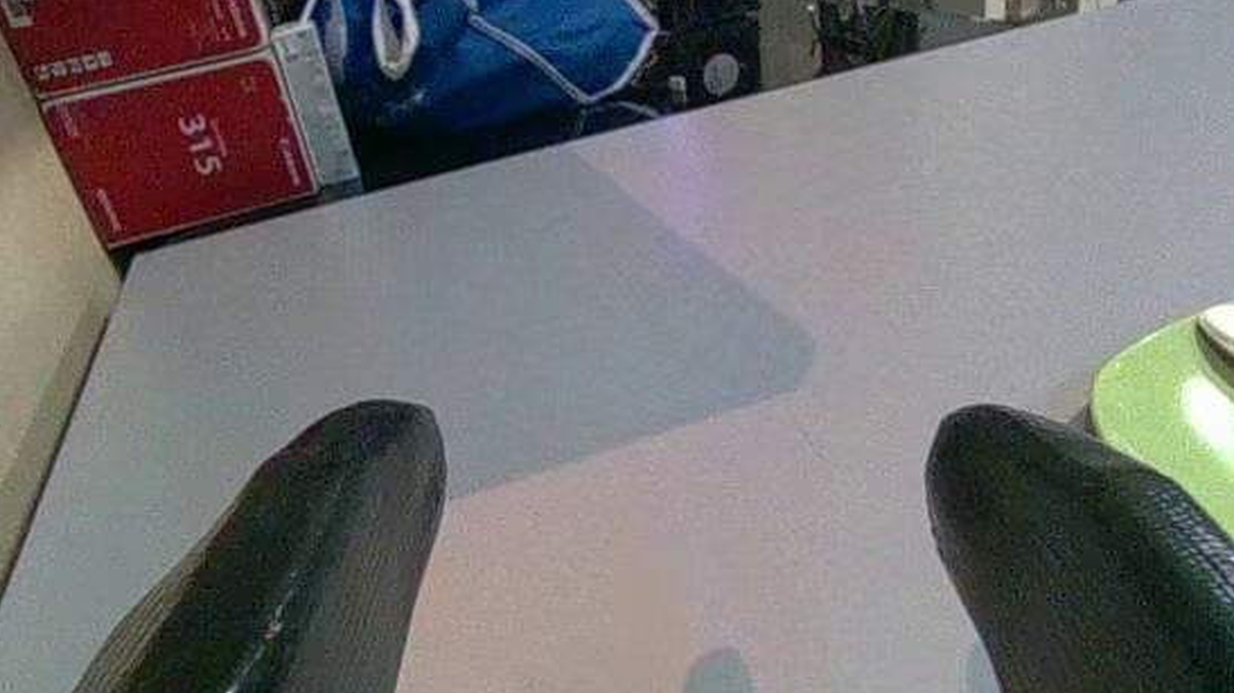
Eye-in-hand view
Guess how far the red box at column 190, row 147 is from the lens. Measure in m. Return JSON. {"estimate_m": 0.638}
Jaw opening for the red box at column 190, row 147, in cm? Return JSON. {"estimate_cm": 10.0}
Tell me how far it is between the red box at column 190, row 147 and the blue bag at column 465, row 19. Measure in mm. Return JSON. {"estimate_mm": 230}
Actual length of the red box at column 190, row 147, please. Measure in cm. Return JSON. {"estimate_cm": 15.2}
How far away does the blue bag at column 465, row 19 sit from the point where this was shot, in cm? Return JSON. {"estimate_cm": 72.2}
